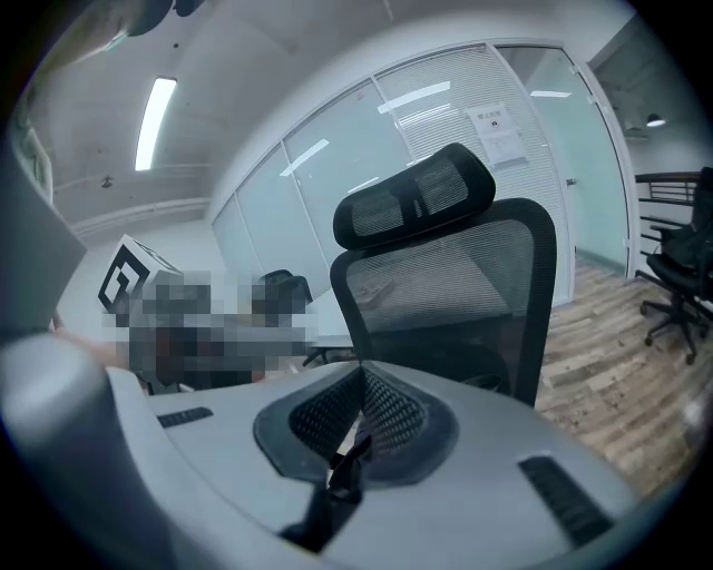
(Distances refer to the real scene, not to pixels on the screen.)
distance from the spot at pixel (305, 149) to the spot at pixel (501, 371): 1995 millimetres
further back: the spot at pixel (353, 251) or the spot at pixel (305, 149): the spot at pixel (305, 149)
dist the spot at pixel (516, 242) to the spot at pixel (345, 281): 407 millimetres
